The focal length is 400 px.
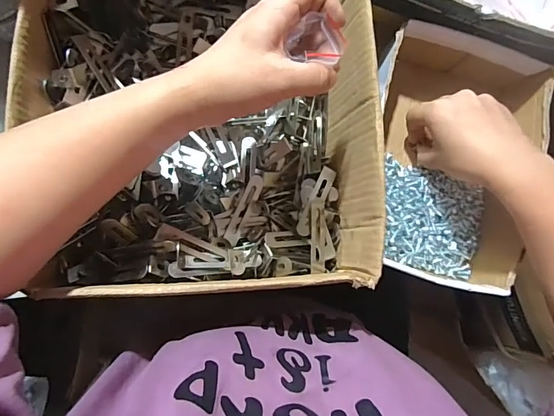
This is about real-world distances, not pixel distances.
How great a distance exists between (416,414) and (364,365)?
51mm

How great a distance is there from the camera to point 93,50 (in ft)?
1.106

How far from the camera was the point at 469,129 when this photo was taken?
36.1cm

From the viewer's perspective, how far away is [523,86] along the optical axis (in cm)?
43.6

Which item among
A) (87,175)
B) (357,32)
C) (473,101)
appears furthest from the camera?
(473,101)

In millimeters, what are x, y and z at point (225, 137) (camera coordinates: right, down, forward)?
(-51, -70, 389)

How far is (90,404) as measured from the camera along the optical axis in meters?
0.257

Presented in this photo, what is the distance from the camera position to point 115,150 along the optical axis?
0.245 m

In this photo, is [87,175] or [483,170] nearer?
[87,175]

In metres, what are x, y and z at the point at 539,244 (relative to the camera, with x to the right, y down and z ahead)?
(0.214, 0.028, 0.344)

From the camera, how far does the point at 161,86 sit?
0.822 ft

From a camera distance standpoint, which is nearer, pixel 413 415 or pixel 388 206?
pixel 413 415

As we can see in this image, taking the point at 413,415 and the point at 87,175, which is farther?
the point at 413,415

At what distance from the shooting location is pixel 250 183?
385 millimetres

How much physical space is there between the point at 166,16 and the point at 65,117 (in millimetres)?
202

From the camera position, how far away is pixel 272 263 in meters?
0.366

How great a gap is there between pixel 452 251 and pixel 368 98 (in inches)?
8.31

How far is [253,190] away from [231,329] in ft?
0.421

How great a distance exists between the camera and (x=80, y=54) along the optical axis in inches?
12.95

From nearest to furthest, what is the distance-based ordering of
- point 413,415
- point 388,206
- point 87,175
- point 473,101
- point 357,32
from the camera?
point 87,175, point 413,415, point 357,32, point 473,101, point 388,206

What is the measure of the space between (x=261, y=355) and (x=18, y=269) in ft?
0.583

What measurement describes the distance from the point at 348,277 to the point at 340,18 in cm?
18.7

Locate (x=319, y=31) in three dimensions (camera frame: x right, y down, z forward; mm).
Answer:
(31, -130, 291)
